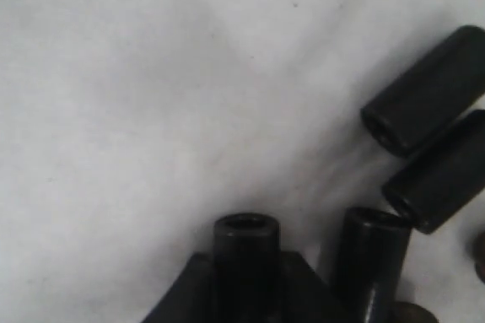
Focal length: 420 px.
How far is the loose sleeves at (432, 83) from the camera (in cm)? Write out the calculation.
True size ≈ 1.7 cm
Opposite edges: (414, 63), (459, 115)
Size in the image = √((459 - 414)² + (115 - 63)²) = 69 px
Depth = focal length × true size / size in the image = 420 × 1.7 / 69 = 10.3 cm
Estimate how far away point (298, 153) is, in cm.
12.4
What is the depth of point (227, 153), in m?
0.120
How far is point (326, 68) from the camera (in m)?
0.119
